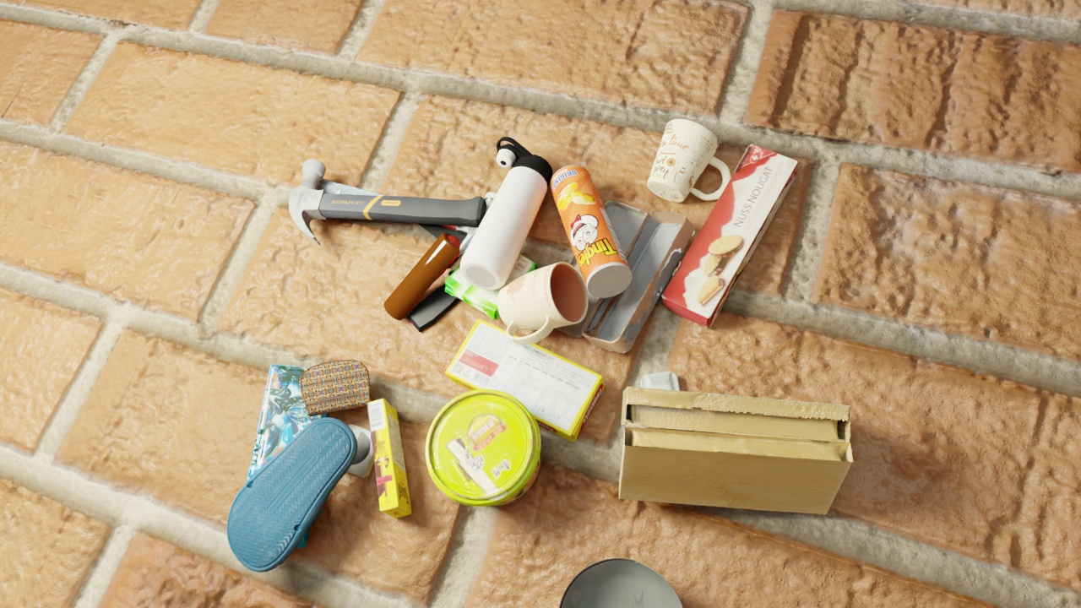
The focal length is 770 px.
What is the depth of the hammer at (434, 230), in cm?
120.6
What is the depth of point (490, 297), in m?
1.101
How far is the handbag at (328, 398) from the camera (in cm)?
105.4
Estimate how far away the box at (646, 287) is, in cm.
108.5
